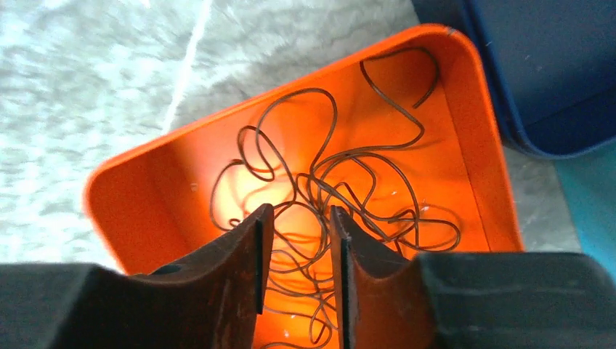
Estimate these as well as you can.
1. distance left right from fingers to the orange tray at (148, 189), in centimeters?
Roughly 9.6cm to the left.
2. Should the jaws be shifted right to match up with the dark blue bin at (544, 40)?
yes
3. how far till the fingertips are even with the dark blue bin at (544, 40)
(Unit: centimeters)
I'd say 7.8cm.
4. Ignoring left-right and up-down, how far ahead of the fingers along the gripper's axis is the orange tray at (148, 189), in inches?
The orange tray at (148, 189): 1.3in.
